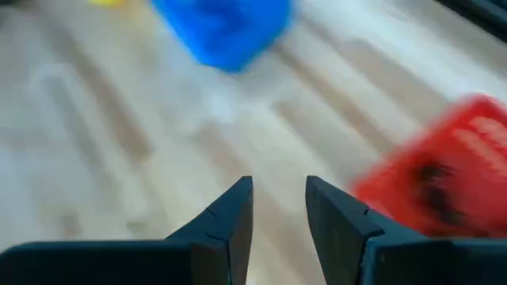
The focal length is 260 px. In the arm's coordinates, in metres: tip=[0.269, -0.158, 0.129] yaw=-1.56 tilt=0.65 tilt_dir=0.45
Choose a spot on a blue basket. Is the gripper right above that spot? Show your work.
Blue basket: pixel (227, 28)
Going straight down, the gripper lands at: (316, 193)
Offset right in the picture ≈ -0.093 m
Offset up in the picture ≈ 0.190 m
Picture right, in the arm's axes = (cos(yaw), sin(yaw)) = (cos(-1.56), sin(-1.56)) = (0.011, -1.000)
Picture up, in the arm's axes = (-sin(yaw), cos(yaw)) = (1.000, 0.011)
Move = offset right * picture right + offset up * picture up = -0.093 * (0.011, -1.000) + 0.190 * (1.000, 0.011) = (0.189, 0.095) m
New position = tip + move = (0.269, -0.158) + (0.189, 0.095) = (0.458, -0.063) m
Length of the move = sqrt(0.189^2 + 0.095^2) = 0.212 m
Lined up (within 0.02 m)? 0.212 >= 0.02, so no
